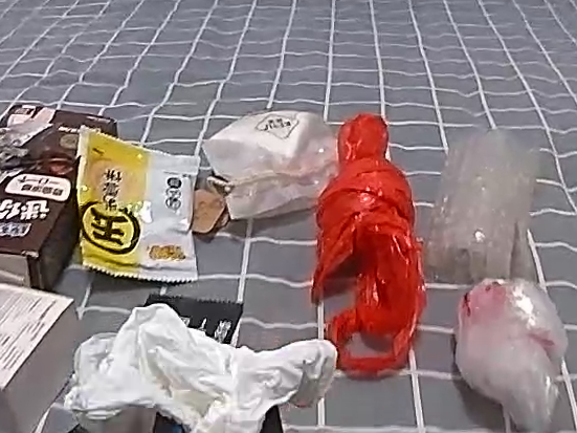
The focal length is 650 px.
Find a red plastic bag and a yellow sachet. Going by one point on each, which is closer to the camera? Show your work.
Red plastic bag: at (370, 242), depth ≈ 36.3 cm
Yellow sachet: at (129, 216), depth ≈ 42.6 cm
Depths: 36.3 < 42.6
Answer: red plastic bag
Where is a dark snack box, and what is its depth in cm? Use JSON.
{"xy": [14, 206], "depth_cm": 40.3}
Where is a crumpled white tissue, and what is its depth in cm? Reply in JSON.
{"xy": [197, 373], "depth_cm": 11.8}
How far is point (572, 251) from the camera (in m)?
0.403
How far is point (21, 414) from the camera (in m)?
0.316
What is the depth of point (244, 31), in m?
0.707
